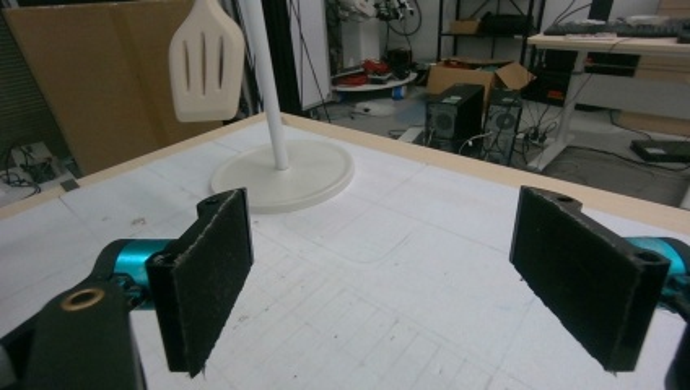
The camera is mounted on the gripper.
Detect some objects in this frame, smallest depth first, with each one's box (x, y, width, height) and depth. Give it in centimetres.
1. beige slotted spatula: [169, 0, 75, 122]; 30.5 cm
2. white desk: [0, 115, 690, 275]; 32.8 cm
3. white utensil stand: [212, 0, 141, 213]; 50.1 cm
4. computer keyboard: [544, 20, 146, 17]; 123.0 cm
5. white desk: [527, 34, 163, 137]; 156.0 cm
6. cardboard box: [3, 0, 218, 174]; 160.9 cm
7. black computer tower: [483, 88, 39, 78]; 166.0 cm
8. black computer tower: [425, 84, 58, 72]; 170.6 cm
9. cardboard box: [426, 57, 108, 47]; 238.9 cm
10. cardboard box: [449, 20, 31, 14]; 301.0 cm

